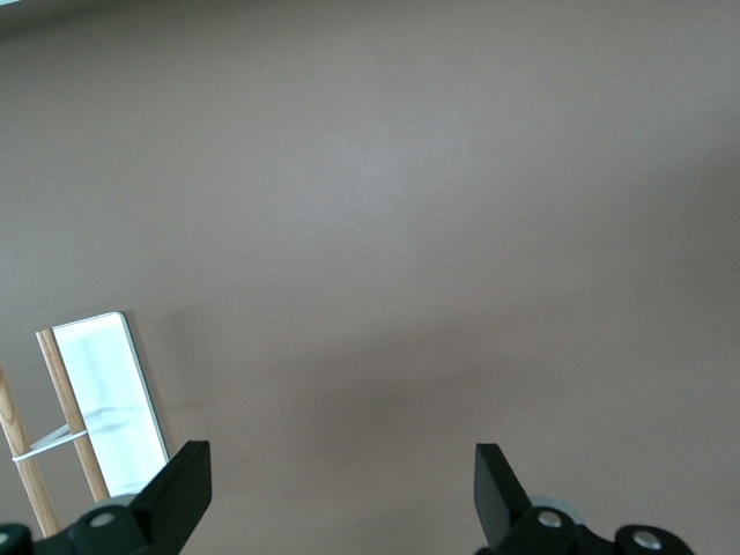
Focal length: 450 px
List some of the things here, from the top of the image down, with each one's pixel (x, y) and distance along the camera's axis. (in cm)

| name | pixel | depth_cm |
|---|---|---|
| rectangular mirror | [100, 356] | 58.3 |
| wooden rack | [23, 453] | 46.6 |

